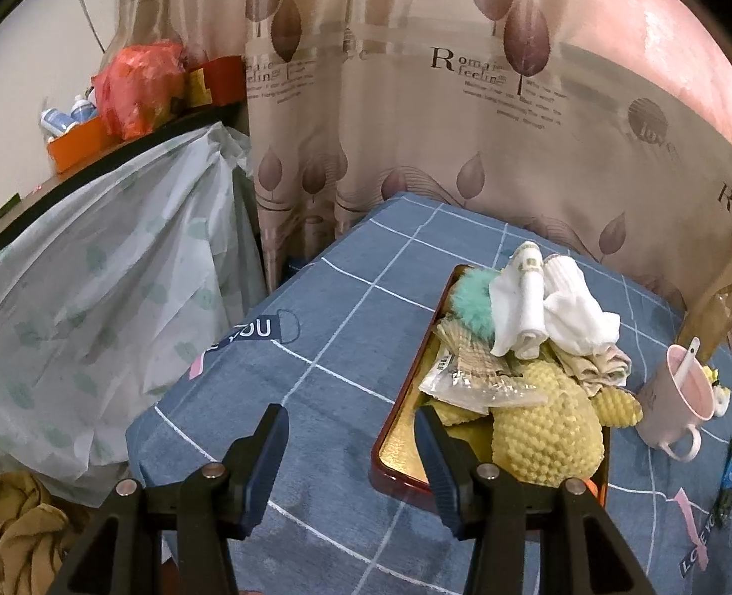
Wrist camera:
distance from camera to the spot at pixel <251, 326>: 29.0 cm
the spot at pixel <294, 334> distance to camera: 29.9 cm
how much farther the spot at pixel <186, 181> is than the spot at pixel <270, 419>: 43.3 cm
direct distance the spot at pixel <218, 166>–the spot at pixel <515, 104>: 58.9 cm
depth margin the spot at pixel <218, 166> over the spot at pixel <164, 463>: 39.0 cm
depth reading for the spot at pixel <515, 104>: 37.6 cm
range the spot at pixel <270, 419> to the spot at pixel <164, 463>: 18.2 cm
